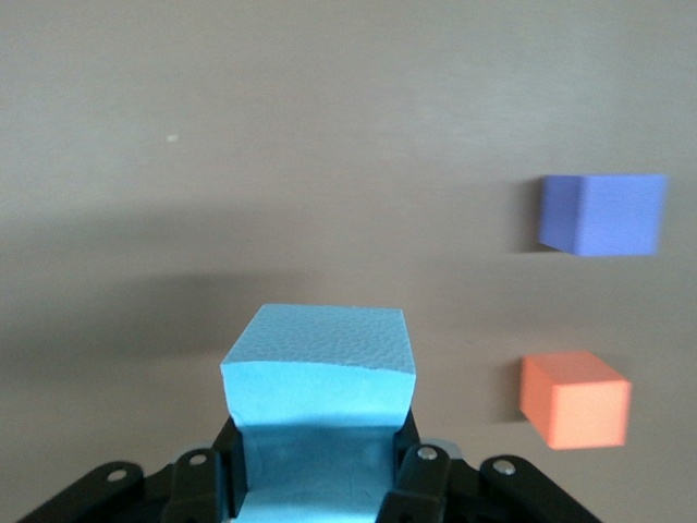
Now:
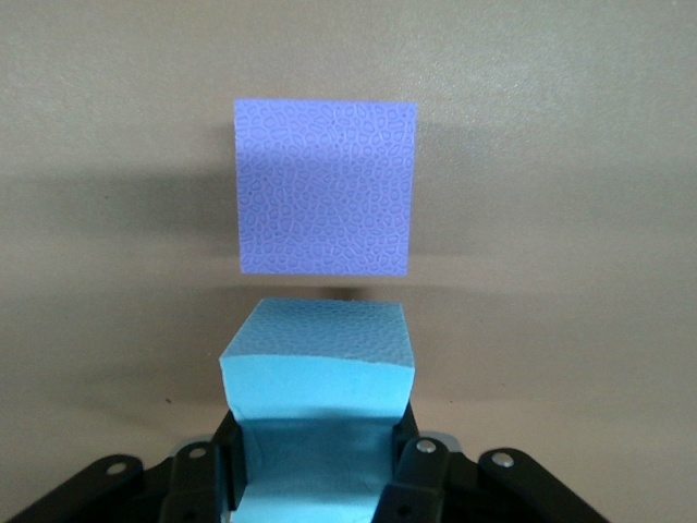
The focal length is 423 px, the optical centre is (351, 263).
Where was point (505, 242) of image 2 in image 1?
[666, 235]
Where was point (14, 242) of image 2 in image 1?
[402, 249]
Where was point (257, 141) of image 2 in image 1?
[599, 195]
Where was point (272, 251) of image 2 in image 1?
[598, 243]
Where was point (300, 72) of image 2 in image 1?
[566, 152]
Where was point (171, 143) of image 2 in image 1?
[495, 191]
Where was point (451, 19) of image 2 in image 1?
[643, 122]
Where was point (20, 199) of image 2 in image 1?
[409, 225]
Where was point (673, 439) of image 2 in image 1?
out of view
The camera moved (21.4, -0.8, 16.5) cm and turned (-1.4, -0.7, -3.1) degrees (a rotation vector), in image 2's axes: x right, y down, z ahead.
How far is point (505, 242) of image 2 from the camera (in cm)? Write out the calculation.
Match in image 1: (666, 235)
Lens distortion: small
Without the rotation = (666, 235) rotated by (1.4, 0.7, 3.1) degrees = (676, 242)
Parallax in x = 676 - 505 = 171 px
Pixels from centre = 676 - 351 = 325 px
Depth = (focal length * move right - pixels from centre * move ahead) / parallax = (423 * 21.4 - 325 * 16.5) / 171 = (9052.2 - 5362.5) / 171 = 3689.7 / 171 = 21.6 cm
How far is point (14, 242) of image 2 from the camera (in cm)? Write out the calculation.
Match in image 1: (402, 249)
Lens distortion: small
Without the rotation = (402, 249) rotated by (1.4, 0.7, 3.1) degrees = (408, 242)
Parallax in x = 408 - 14 = 394 px
Pixels from centre = 408 - 351 = 57 px
Depth = (focal length * move right - pixels from centre * move ahead) / parallax = (423 * 21.4 - 57 * 16.5) / 394 = (9052.2 - 940.5) / 394 = 8111.7 / 394 = 20.6 cm
